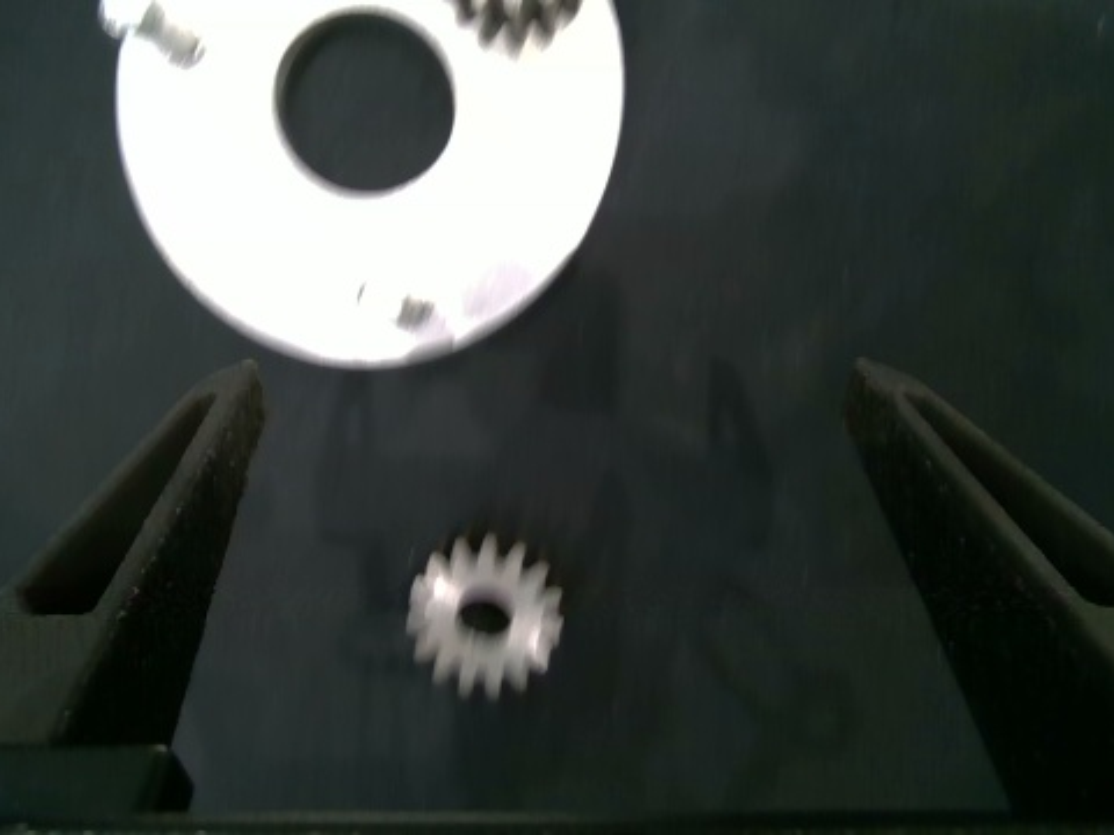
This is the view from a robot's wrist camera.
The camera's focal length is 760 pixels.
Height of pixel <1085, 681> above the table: 14 cm
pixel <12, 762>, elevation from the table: 16 cm
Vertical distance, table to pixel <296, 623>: 0 cm
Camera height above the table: 22 cm
